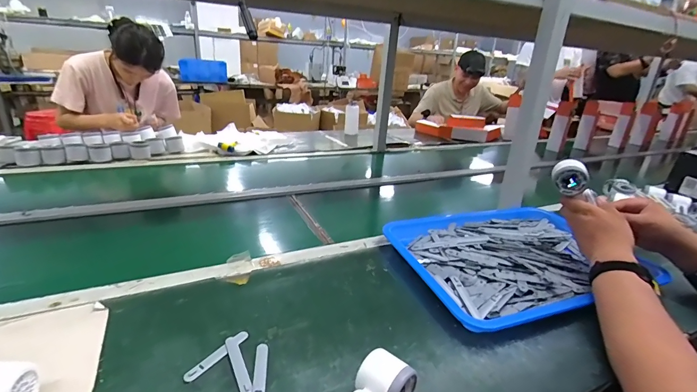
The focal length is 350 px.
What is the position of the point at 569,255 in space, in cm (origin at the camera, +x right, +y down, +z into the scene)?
(46.7, 12.5, 73.6)

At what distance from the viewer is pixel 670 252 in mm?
663

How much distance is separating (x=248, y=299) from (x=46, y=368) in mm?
253

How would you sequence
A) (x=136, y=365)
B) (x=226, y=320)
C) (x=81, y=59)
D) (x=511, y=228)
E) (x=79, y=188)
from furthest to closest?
(x=81, y=59) > (x=79, y=188) > (x=511, y=228) > (x=226, y=320) > (x=136, y=365)

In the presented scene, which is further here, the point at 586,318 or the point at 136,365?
the point at 586,318

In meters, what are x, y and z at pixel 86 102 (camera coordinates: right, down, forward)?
(-1.090, -0.390, 1.450)

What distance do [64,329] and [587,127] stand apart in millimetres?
2147

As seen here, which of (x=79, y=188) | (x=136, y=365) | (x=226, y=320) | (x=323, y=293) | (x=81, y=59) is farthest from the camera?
(x=81, y=59)

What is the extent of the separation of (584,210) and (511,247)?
144 millimetres

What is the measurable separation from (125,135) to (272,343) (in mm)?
1178

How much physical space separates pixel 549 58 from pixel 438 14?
547 mm

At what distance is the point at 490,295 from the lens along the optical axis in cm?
58.5

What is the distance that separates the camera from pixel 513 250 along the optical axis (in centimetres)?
69.2

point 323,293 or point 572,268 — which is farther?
point 572,268

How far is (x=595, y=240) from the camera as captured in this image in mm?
645

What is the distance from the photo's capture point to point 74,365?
43.1cm

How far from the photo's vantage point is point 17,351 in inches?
16.91

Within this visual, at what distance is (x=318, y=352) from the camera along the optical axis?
0.477 m

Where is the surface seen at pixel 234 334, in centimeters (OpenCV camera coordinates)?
(-16.5, 19.9, 50.1)

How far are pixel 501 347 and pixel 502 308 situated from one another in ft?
0.277

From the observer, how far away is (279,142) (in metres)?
1.495

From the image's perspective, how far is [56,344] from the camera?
446 millimetres
